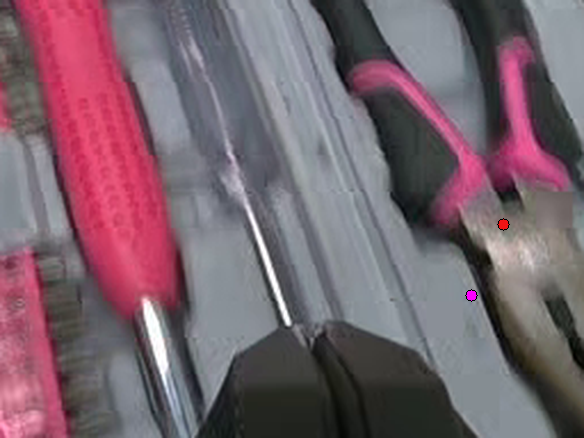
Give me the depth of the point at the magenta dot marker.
20.4 centimeters
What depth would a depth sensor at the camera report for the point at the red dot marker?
21.0 centimeters
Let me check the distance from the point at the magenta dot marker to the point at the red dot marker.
1.9 centimeters
